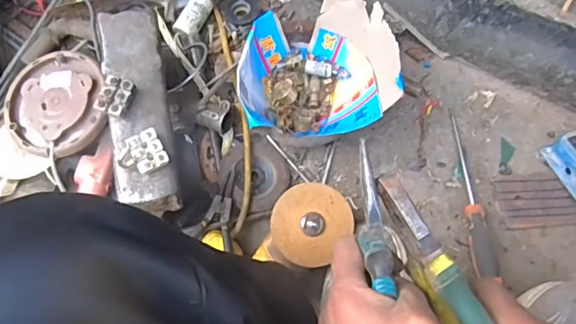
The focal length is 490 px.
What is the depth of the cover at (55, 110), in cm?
66.0
